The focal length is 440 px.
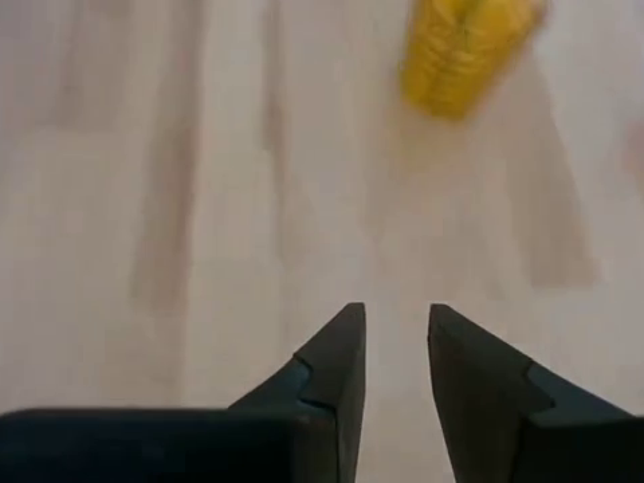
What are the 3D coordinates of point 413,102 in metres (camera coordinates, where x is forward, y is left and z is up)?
(0.275, -0.059, 0.089)

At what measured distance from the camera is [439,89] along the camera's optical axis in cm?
25.3

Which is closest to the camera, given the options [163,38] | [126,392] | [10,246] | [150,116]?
[126,392]

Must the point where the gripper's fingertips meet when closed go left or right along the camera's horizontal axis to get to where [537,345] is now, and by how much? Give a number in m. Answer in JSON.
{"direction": "right", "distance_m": 0.100}

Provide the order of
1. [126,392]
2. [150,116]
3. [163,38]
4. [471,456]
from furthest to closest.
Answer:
[163,38]
[150,116]
[126,392]
[471,456]

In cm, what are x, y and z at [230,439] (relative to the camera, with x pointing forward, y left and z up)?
(3.6, 0.7, -1.6)

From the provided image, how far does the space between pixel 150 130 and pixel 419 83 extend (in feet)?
0.525

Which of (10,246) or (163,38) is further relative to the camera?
(163,38)

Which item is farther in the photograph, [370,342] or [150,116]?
[150,116]

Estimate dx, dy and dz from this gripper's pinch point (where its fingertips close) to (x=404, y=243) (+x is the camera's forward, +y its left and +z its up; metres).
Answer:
(0.140, -0.028, 0.018)

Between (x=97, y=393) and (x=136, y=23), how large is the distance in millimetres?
224

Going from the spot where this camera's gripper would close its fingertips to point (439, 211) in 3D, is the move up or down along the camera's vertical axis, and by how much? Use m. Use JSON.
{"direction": "up", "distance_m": 0.037}

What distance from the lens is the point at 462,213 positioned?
25.8cm

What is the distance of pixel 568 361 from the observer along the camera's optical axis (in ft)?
0.756

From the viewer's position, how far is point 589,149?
28.6cm

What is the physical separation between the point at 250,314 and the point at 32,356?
0.324 feet

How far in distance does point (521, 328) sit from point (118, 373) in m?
0.209

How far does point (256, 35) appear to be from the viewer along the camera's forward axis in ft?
0.960

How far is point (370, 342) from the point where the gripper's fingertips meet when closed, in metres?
0.123

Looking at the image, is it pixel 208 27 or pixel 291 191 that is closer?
pixel 291 191

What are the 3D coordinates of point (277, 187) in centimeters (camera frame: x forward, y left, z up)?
(25.3, 2.5, 3.1)

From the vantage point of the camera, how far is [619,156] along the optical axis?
0.938ft

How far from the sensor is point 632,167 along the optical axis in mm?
284

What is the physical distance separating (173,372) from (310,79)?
0.192 metres

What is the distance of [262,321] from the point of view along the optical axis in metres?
0.225

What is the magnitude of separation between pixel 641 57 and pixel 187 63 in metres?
0.345

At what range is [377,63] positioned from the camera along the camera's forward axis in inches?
11.58
